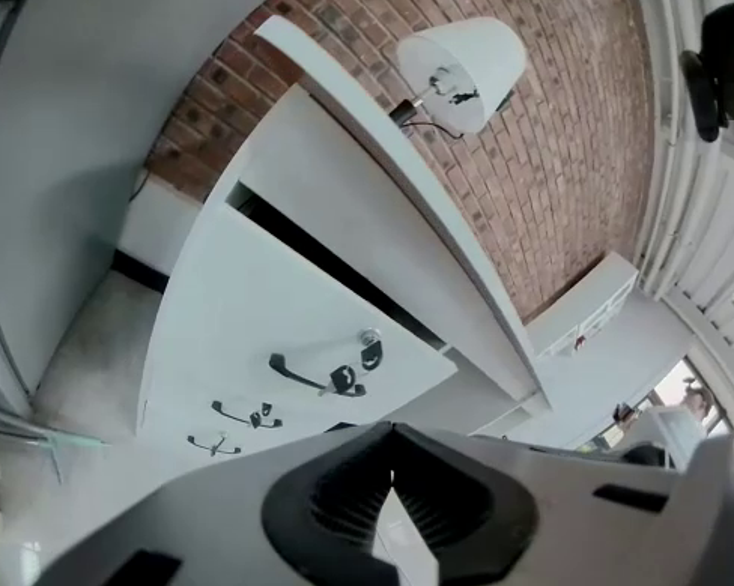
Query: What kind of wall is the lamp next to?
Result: a brick wall
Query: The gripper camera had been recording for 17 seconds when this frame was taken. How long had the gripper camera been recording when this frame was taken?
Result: 17 seconds
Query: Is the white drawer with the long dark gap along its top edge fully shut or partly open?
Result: partly open
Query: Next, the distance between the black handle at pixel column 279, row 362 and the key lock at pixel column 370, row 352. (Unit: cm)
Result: 8.1 cm.
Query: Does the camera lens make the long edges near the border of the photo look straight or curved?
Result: curved
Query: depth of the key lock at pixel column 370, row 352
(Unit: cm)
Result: 18.3 cm.
